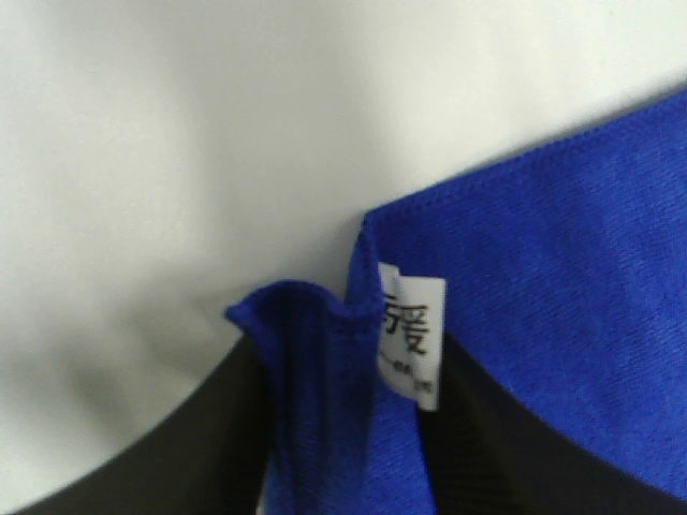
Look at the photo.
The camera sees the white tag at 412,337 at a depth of 100 millimetres.
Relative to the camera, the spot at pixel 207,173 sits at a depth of 110 millimetres.
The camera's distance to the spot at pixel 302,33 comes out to 108 millimetres.
